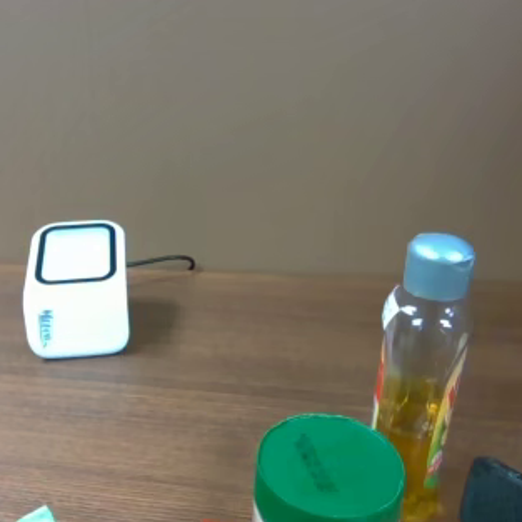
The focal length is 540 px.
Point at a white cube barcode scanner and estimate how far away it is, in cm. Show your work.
Location: (75, 296)
Opposite edges: (24, 292), (126, 286)
Span in pixels = sqrt((126 - 24)**2 + (292 - 286)**2) = 102 px
Real span ~ 8.4 cm
Distance = focal length * real span / span in pixels = 540 * 8.4 / 102 = 44.5 cm
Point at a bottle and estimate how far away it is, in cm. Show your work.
Location: (424, 317)
Opposite edges: (378, 374), (458, 381)
Span in pixels = sqrt((458 - 378)**2 + (381 - 374)**2) = 80 px
Real span ~ 4.0 cm
Distance = focal length * real span / span in pixels = 540 * 4.0 / 80 = 27.0 cm
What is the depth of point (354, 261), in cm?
61.1
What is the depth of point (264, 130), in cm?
56.3
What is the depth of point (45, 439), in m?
0.38
